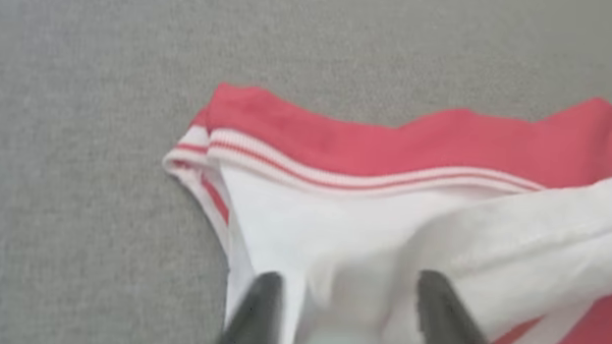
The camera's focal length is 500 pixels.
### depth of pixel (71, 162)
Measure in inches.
7.1 inches

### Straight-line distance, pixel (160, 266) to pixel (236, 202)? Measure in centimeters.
3.1 centimeters

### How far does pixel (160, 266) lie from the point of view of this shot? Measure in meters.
0.157 meters

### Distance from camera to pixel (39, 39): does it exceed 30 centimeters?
nope

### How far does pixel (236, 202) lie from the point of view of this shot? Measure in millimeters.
157 millimeters

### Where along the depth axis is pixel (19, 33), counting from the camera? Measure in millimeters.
226 millimeters

